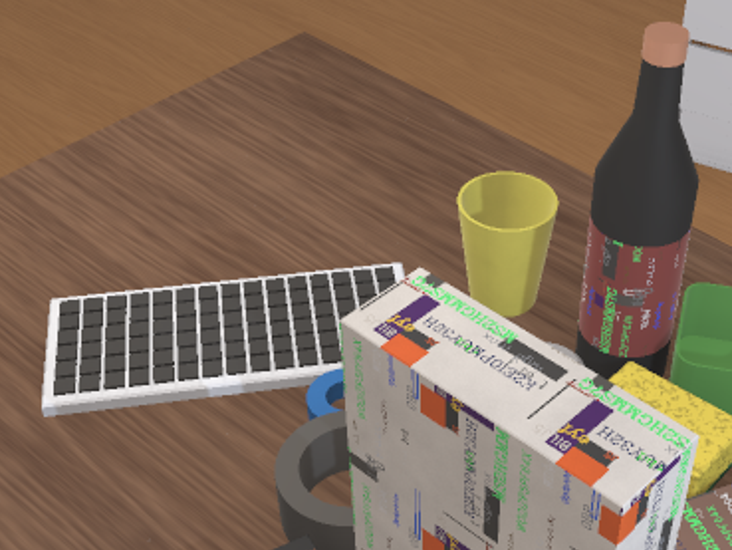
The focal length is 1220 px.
Estimate depth: the cup at pixel (502, 253). (in mm) Leave out the unit.

990

Given the keyboard at pixel (201, 338) and the point at (439, 191), return the one closer to the camera.

keyboard at pixel (201, 338)

Need depth of the point at (673, 245) from the camera. (in mm) Leave out the unit.

879

camera to the point at (288, 360) distance pls
(in mm) Leave out the unit.

991

